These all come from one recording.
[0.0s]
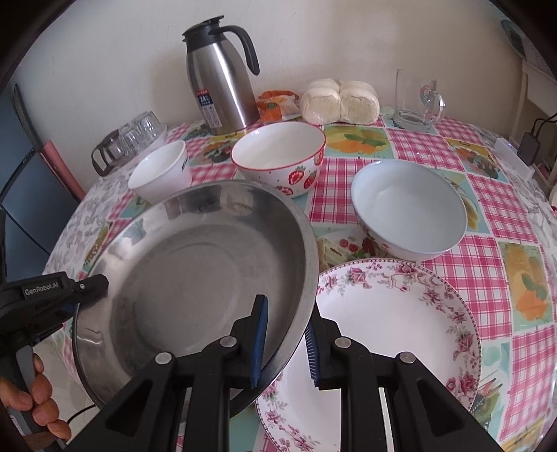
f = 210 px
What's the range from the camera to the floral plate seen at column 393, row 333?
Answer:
Approximately 0.147 metres
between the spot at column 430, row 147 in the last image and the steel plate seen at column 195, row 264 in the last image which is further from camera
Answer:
The spot at column 430, row 147 in the last image
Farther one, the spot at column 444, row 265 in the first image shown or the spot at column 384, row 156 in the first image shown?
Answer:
The spot at column 384, row 156 in the first image shown
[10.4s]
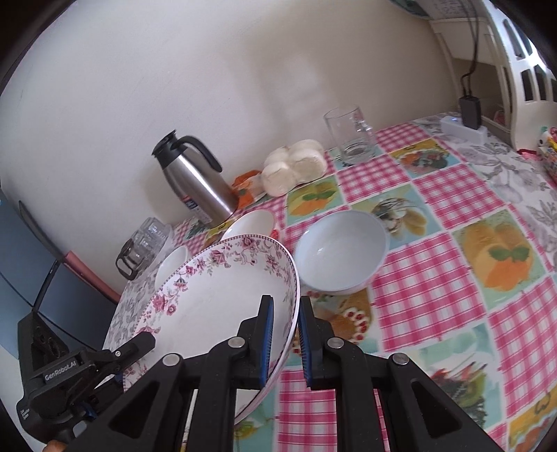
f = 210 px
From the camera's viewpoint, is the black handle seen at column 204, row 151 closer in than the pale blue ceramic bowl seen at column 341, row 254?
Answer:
No
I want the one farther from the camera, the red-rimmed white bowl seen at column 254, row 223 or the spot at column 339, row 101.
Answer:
The spot at column 339, row 101
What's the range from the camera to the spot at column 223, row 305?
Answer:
Approximately 0.177 metres
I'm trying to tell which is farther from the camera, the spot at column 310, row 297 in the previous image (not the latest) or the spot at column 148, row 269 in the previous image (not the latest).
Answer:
The spot at column 148, row 269 in the previous image (not the latest)
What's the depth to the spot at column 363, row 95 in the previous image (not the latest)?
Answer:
Approximately 0.286 metres
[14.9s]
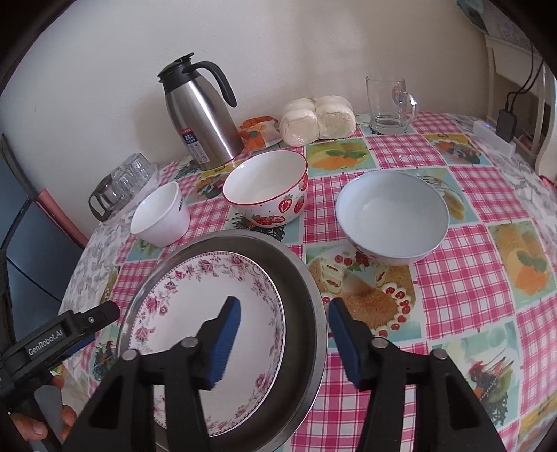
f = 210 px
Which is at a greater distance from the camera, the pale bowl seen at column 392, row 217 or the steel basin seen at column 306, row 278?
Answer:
The pale bowl
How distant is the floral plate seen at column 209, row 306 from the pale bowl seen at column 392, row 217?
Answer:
Approximately 0.214 metres
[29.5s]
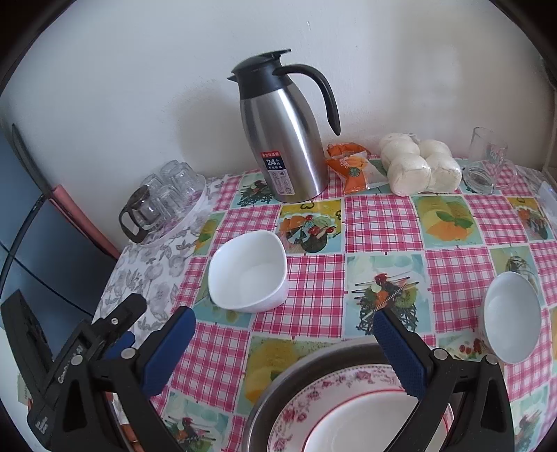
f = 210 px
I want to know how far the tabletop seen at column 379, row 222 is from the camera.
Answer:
Approximately 0.318 metres
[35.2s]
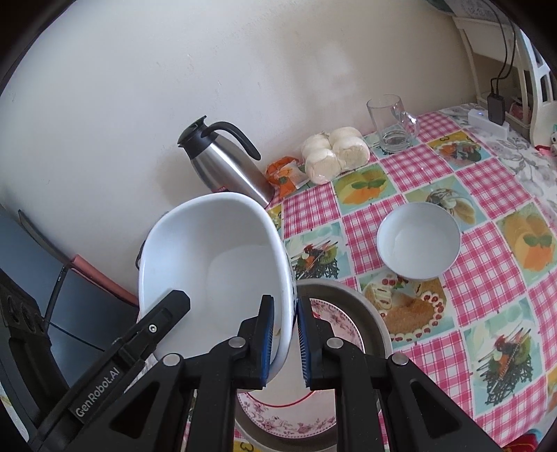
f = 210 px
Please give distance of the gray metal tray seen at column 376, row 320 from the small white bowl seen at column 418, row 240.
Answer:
Approximately 0.132 metres
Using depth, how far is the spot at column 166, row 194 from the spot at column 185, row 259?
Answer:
Approximately 0.677 metres
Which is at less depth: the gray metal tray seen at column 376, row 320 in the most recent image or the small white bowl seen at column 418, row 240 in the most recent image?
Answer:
The gray metal tray
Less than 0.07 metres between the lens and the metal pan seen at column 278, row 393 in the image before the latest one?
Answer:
No
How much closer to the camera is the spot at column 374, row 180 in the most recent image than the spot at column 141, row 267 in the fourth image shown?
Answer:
0.066 metres
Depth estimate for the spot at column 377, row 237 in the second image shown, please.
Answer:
Approximately 0.227 metres
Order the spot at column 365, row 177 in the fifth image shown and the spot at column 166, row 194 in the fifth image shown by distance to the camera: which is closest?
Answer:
The spot at column 365, row 177 in the fifth image shown
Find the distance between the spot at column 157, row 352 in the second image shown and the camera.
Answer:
Approximately 0.165 metres
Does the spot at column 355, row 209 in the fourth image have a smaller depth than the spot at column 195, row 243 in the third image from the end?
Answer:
No
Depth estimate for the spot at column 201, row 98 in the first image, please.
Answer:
Approximately 0.343 metres
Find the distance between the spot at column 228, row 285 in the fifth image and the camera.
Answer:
Approximately 0.160 metres
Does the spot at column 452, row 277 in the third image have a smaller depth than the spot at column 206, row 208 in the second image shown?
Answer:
Yes
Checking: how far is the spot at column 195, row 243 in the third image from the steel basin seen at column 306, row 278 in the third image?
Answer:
Approximately 0.144 metres
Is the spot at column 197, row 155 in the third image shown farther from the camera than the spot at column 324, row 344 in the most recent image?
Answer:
Yes
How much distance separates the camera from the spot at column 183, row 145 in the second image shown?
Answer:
Approximately 0.454 metres
